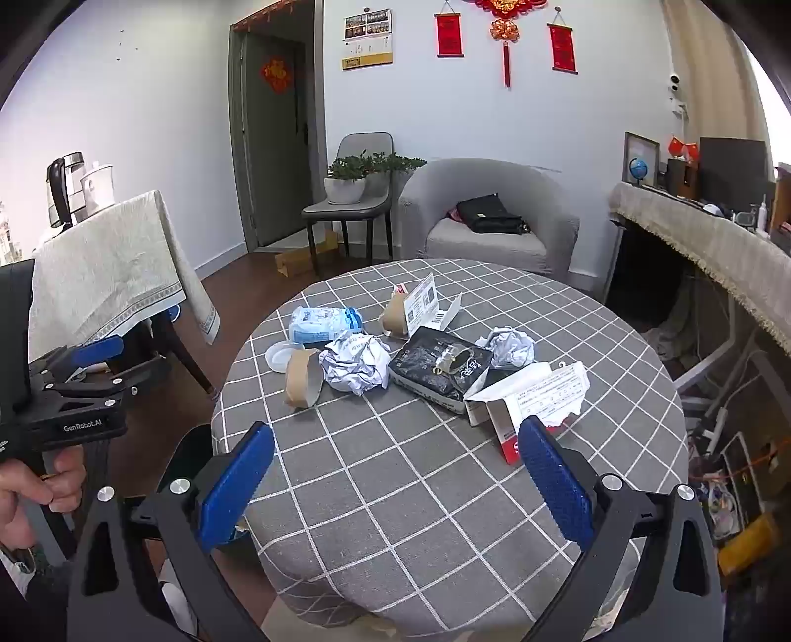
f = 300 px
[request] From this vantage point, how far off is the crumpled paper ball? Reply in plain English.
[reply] 9 in, roughly.
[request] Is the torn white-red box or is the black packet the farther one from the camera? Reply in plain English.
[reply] The farther one is the black packet.
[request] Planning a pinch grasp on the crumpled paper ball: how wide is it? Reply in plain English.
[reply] 2 in
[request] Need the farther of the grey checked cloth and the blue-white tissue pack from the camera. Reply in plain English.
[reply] That's the blue-white tissue pack.
